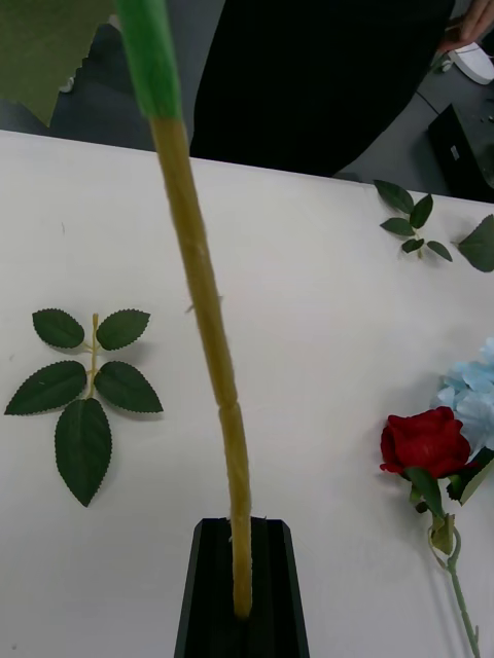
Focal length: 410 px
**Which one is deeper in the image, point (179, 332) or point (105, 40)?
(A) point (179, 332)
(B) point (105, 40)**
B

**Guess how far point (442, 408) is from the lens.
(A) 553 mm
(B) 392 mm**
B

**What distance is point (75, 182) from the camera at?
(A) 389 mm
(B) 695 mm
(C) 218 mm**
A

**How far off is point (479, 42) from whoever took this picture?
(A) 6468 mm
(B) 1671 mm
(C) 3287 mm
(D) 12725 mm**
C

